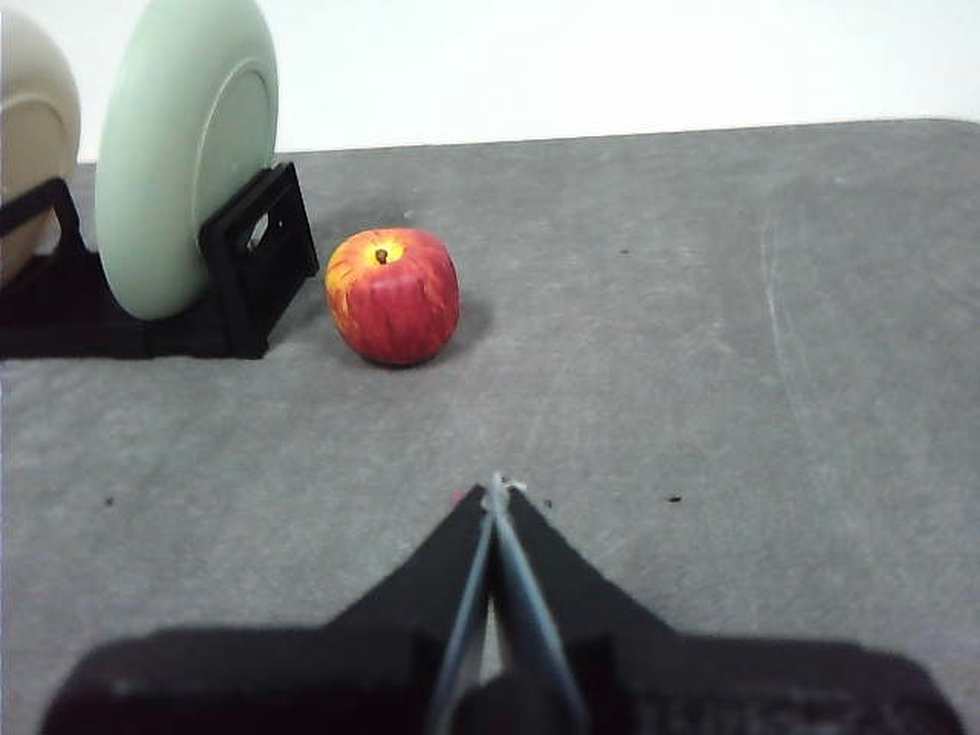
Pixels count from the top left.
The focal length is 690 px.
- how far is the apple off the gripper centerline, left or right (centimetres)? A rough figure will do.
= 6 to the left
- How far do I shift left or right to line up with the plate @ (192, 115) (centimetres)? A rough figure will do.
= 15 to the left
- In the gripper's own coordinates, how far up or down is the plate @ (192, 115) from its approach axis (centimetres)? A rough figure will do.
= 6 up
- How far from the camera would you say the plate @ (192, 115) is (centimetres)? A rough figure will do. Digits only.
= 33
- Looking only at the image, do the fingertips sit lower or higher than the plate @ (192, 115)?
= lower
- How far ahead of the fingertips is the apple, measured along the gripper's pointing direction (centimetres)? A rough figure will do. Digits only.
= 22
